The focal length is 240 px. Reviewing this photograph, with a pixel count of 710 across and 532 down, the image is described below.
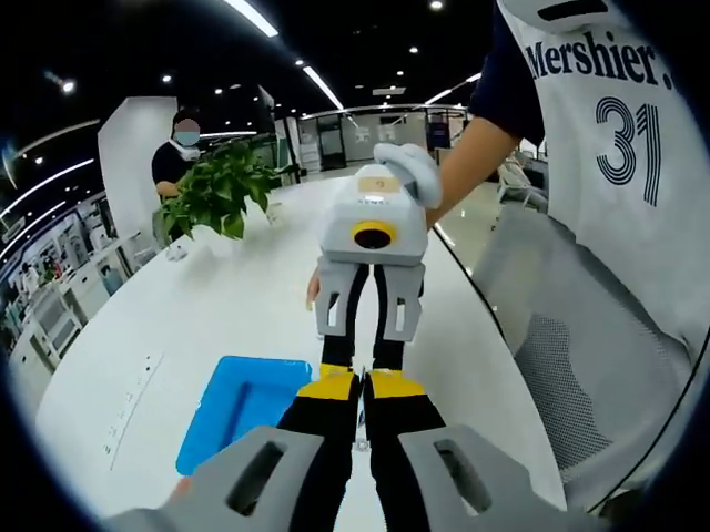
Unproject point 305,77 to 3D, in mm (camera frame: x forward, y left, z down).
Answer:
(3297, 1005, -3645)

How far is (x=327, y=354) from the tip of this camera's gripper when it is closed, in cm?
5.4

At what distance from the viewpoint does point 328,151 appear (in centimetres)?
541.8

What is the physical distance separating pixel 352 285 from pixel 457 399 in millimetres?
182

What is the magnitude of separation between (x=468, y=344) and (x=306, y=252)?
0.449 m

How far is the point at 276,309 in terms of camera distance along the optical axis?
40.1cm

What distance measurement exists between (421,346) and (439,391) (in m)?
0.075

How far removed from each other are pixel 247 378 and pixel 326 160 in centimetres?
606.1

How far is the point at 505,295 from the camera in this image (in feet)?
1.109

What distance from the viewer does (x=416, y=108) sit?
16.197 ft

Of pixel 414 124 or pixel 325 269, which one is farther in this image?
pixel 414 124

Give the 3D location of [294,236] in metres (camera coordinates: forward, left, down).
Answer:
(0.707, 0.198, -0.095)

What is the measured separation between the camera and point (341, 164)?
5.599m

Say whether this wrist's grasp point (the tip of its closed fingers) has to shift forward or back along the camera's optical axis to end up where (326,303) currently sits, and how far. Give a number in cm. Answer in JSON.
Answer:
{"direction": "forward", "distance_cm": 6.3}

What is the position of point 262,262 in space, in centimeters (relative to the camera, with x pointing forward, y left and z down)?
(58.1, 25.2, -1.3)

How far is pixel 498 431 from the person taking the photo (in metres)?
0.167

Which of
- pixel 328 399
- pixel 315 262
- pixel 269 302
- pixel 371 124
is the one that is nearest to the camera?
pixel 328 399

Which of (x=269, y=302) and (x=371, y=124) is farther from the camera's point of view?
(x=371, y=124)

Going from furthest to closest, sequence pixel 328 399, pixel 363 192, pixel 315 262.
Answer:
pixel 315 262 → pixel 363 192 → pixel 328 399

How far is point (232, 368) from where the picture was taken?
24.4 centimetres

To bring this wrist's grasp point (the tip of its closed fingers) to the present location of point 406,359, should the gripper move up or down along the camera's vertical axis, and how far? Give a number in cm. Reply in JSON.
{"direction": "down", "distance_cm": 6.1}

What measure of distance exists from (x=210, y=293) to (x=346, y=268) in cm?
45.2

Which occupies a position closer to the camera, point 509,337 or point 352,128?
point 509,337

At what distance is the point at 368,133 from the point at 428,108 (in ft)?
5.918

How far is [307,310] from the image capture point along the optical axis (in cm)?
38.6

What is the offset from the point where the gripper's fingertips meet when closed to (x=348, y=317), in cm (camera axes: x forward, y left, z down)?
(6.1, 1.1, -2.0)

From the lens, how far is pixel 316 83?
360.9 centimetres
